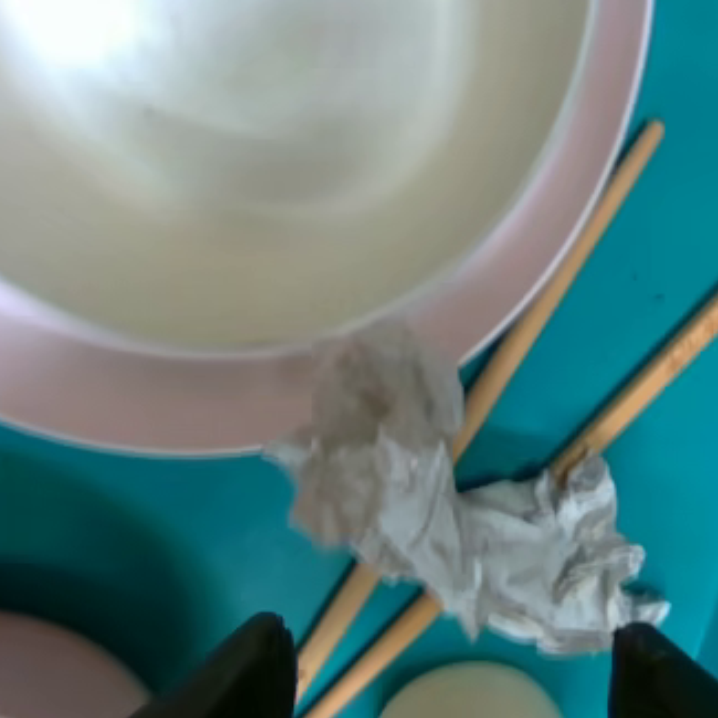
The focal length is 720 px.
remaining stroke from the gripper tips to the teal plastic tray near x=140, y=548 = 8cm.
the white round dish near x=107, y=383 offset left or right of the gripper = 8cm left.
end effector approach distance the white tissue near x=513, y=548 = 7cm.
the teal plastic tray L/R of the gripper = Left.
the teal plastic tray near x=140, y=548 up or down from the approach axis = Down.
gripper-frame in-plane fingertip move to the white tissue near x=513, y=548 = 2cm right; 4cm down.
